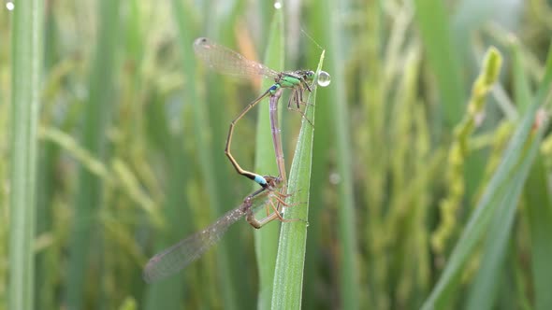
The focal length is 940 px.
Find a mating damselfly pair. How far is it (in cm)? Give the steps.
Pixel: (267, 183)
Endpoints: (166, 276), (274, 71)
Size in the image = √((274 - 166)² + (276 - 71)²) = 232 px
Actual size ≈ 2.9 cm
Depth = focal length × actual size / size in the image = 940 × 2.9 / 232 = 11.8 cm
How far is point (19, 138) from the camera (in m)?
0.105
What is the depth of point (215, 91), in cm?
14.8
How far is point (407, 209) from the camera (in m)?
0.149
